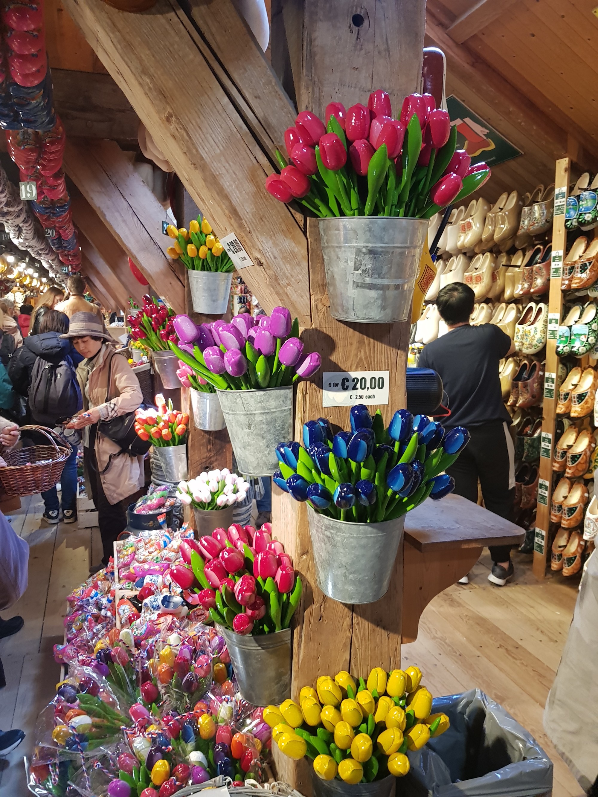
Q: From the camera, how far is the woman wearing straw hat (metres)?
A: 4.21 m
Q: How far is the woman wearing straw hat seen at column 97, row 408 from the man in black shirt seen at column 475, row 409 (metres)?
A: 2.18 m
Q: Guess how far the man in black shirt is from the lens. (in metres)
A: 4.25 m
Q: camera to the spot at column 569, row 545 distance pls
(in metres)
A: 4.28 m
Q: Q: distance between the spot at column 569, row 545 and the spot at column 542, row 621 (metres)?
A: 0.55 m
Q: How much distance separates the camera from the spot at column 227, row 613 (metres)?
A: 1.93 m
